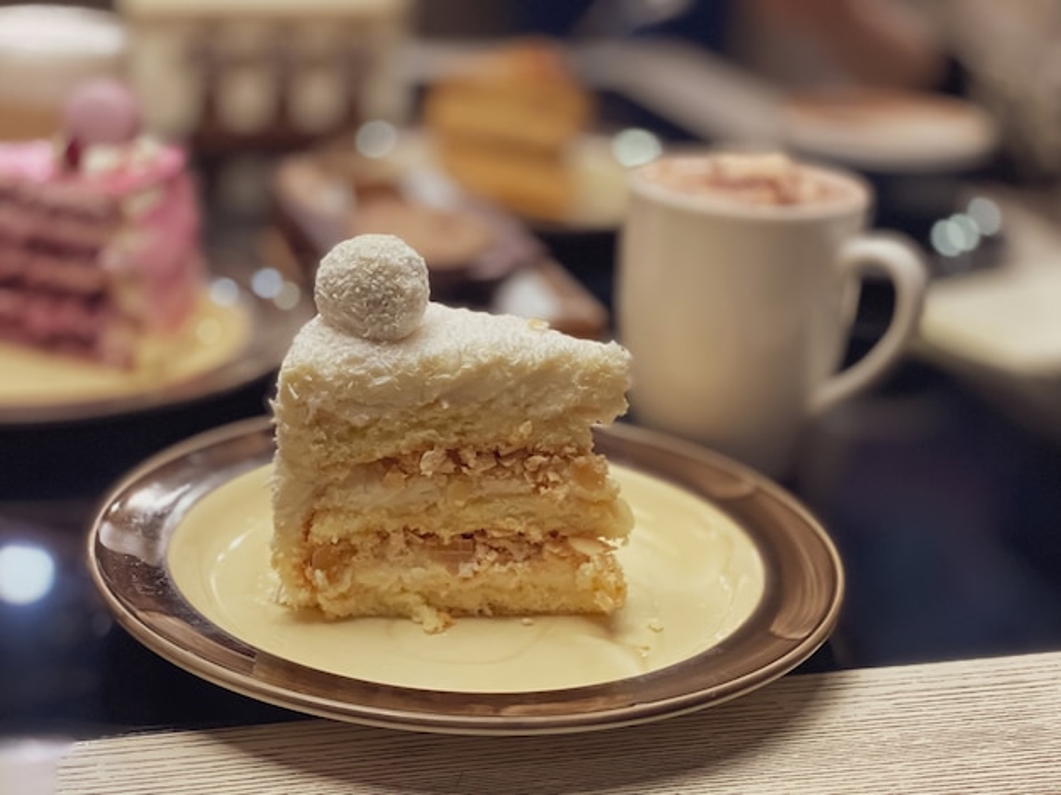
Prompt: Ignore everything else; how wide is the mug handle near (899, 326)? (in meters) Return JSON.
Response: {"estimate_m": 0.03}

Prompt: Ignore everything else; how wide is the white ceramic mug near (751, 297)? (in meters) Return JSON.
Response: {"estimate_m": 0.10}

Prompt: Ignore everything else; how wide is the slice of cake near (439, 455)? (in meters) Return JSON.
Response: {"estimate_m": 0.11}

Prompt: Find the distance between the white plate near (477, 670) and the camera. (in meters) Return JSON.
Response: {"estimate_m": 0.50}

